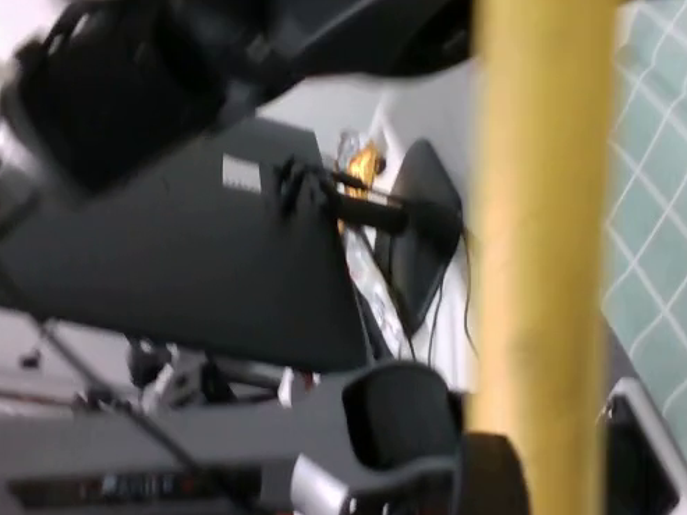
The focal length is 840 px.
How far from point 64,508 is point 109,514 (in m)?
0.022

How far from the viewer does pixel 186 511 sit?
0.429m

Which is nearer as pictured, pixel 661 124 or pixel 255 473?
pixel 255 473

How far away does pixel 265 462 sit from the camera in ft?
1.408

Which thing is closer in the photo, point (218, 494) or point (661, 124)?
point (218, 494)

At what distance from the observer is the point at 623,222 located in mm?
578

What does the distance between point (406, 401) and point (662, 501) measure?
0.154 meters

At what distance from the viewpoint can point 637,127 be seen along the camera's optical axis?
0.584 metres

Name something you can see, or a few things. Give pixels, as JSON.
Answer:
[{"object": "brush handle", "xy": [539, 195]}]

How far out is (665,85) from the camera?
56.2 cm

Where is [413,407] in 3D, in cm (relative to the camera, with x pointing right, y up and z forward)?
(3.7, -8.0, 44.8)

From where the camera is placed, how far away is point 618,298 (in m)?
0.565

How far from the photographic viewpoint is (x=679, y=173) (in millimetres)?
527

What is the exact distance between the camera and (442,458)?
1.383 feet

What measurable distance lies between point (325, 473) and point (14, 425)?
162 mm

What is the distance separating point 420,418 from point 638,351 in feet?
0.560

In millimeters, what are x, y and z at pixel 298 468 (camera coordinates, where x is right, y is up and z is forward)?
(-23, -107, 429)

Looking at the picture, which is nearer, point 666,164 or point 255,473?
point 255,473
